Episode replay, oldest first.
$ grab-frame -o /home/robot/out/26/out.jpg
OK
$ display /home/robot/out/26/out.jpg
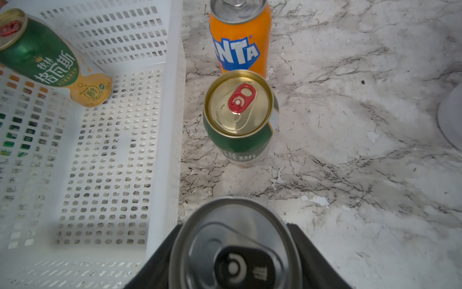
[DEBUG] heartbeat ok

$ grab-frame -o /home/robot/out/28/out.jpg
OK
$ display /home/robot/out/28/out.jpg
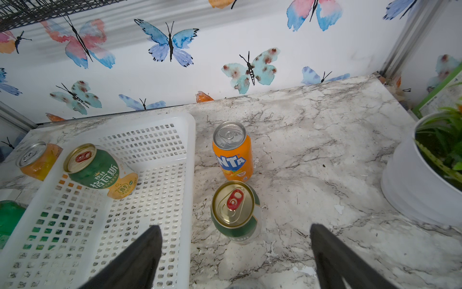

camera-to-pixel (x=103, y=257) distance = 29 centimetres.
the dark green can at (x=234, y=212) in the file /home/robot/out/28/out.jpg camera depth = 19 centimetres.
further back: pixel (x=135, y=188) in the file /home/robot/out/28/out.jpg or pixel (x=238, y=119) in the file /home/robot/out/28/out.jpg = Pixel (x=238, y=119) in the file /home/robot/out/28/out.jpg.
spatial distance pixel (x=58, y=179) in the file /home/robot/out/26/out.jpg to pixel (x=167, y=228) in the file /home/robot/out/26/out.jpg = 26 centimetres.
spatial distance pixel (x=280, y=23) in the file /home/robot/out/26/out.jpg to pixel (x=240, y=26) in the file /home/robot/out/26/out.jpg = 18 centimetres.
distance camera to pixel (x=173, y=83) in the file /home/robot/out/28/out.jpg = 47 centimetres.
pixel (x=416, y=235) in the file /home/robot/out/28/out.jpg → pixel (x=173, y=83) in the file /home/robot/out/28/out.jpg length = 58 centimetres.
